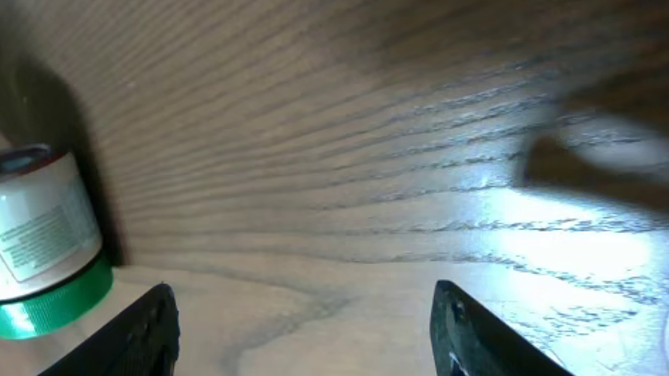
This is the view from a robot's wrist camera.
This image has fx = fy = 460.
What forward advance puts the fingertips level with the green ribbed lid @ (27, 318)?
Approx. 98 mm.
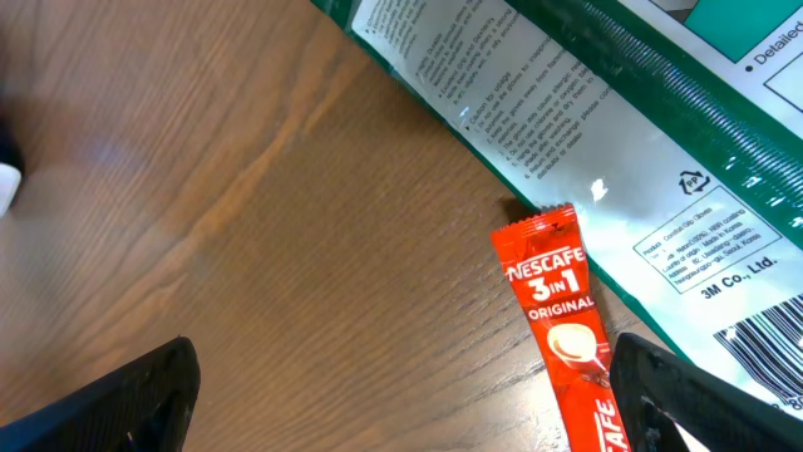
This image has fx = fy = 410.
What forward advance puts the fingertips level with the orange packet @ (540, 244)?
Approx. 70 mm.
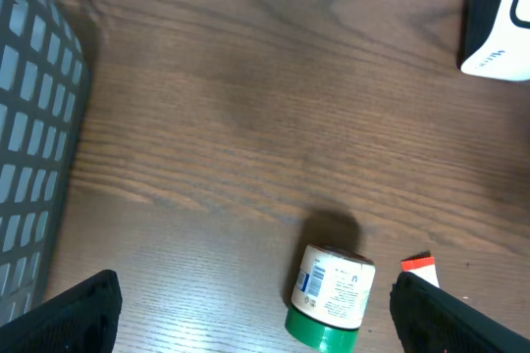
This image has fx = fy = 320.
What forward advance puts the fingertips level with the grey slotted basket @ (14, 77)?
Approx. 139 mm.
